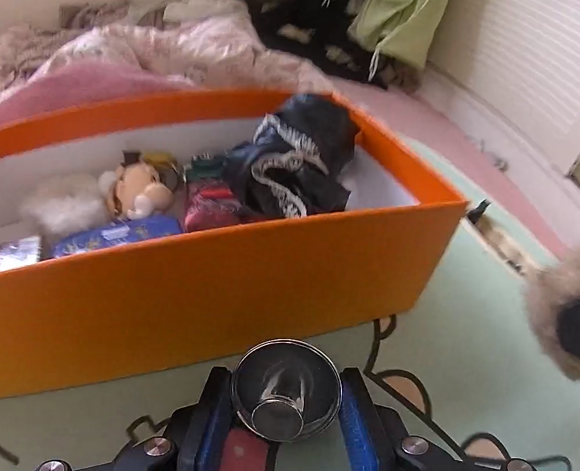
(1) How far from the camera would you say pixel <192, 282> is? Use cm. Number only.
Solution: 10.7
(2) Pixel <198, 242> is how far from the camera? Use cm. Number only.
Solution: 9.8
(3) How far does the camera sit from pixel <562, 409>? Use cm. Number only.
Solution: 13.5
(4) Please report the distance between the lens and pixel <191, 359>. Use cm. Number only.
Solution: 13.3
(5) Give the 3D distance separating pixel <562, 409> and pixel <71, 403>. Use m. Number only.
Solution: 0.240
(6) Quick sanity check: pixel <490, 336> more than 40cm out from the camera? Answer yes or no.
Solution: No.
